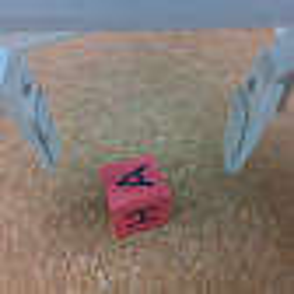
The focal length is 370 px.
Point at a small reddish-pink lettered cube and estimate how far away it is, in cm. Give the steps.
Position in the image: (138, 194)
Edge pixels: (130, 163), (146, 227)
Size in the image = √((146 − 130)² + (227 − 163)²) = 66 px
True size ≈ 4.1 cm
Depth = focal length × true size ÷ size in the image = 370 × 4.1 ÷ 66 = 23.0 cm
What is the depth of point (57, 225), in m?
0.240
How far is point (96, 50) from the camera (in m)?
0.373
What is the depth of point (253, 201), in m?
0.255
